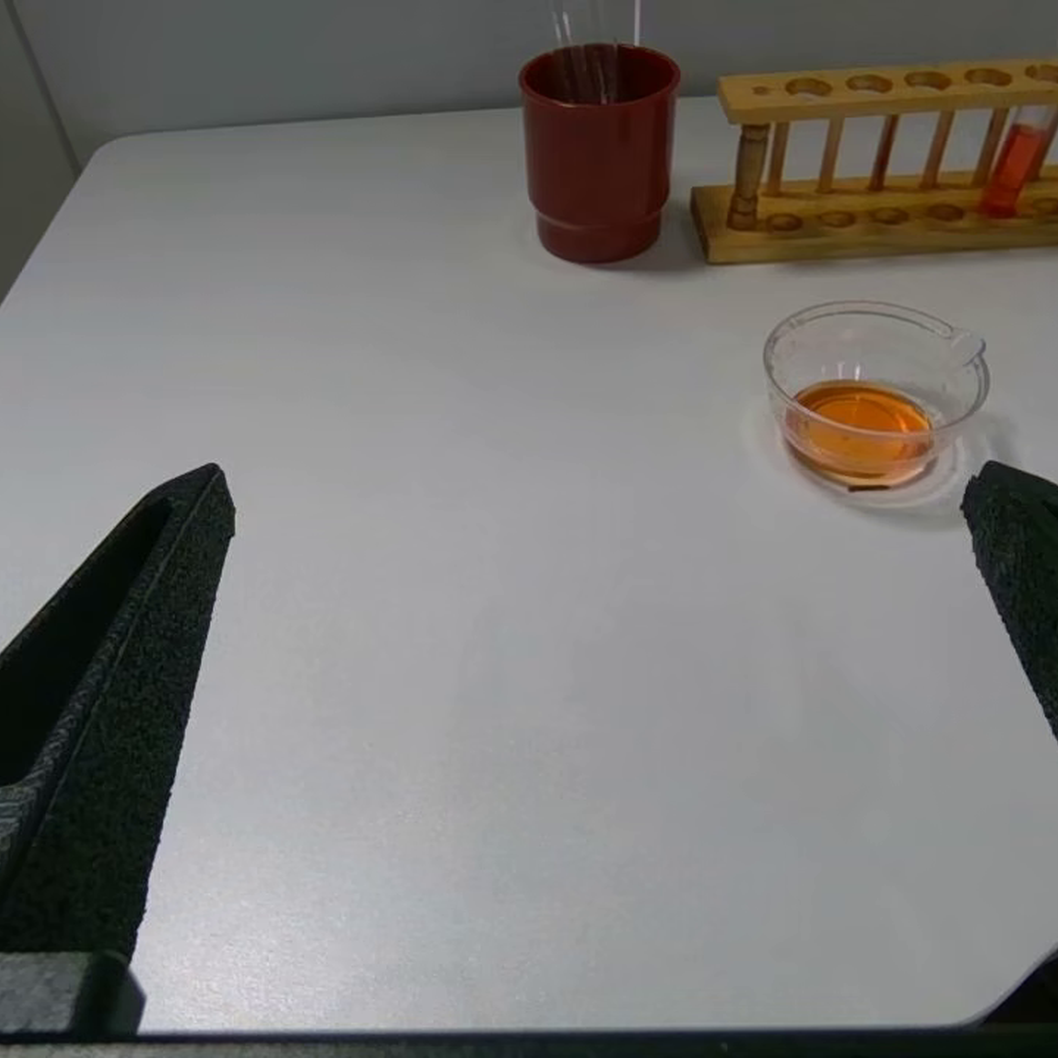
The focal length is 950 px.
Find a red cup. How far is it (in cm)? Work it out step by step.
Pixel: (594, 141)
Edge pixels: (526, 153), (669, 153)
Apparent size = 669 - 526 = 143 px
True size ≈ 7.2 cm
Distance from the camera = focal length * true size / apparent size = 950 * 7.2 / 143 = 47.8 cm
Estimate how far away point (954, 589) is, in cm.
35.1
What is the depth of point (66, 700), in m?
0.084
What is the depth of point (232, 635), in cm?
35.5
